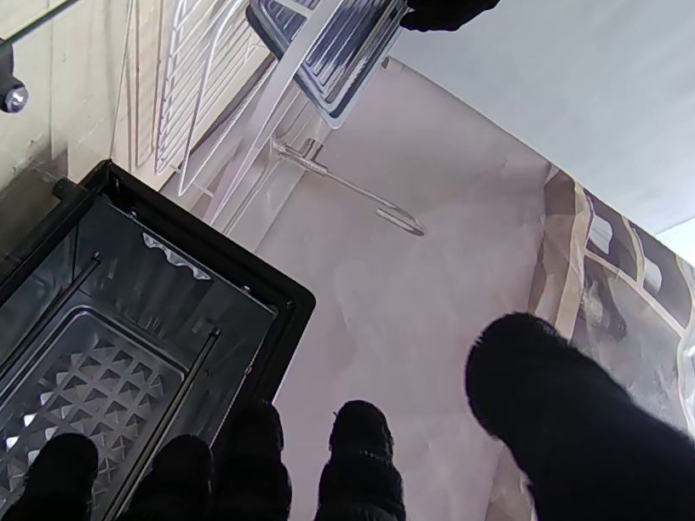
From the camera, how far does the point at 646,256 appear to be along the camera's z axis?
3.683 feet

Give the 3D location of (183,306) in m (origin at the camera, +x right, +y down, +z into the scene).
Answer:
(-0.126, 0.035, 0.342)

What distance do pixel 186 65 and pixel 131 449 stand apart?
0.330 m

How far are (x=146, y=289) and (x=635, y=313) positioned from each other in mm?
973

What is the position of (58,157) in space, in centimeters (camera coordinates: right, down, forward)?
(-18.1, -6.5, 26.4)

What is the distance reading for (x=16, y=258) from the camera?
0.225 metres

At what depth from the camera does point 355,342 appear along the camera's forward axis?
2.257 feet

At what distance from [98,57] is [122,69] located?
0.131 ft

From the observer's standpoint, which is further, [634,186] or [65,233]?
[634,186]

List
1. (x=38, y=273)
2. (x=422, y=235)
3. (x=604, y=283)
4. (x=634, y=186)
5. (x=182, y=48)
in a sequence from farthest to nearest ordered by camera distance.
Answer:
(x=634, y=186), (x=604, y=283), (x=422, y=235), (x=182, y=48), (x=38, y=273)

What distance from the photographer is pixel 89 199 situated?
0.871 feet

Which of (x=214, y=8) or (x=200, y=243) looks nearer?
(x=200, y=243)

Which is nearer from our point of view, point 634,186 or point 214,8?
point 214,8

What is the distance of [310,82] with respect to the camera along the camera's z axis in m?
0.460

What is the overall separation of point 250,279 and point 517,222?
75.5 cm

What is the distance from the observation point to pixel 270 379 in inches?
10.83

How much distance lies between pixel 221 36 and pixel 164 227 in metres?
0.239

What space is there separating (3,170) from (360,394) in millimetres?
534

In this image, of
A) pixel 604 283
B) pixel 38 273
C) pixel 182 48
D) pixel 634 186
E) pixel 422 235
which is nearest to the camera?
pixel 38 273

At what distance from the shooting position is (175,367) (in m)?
0.400

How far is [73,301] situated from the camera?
368 millimetres

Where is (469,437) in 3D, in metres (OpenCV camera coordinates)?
(0.165, 0.249, 0.695)

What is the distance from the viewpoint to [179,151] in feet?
1.598
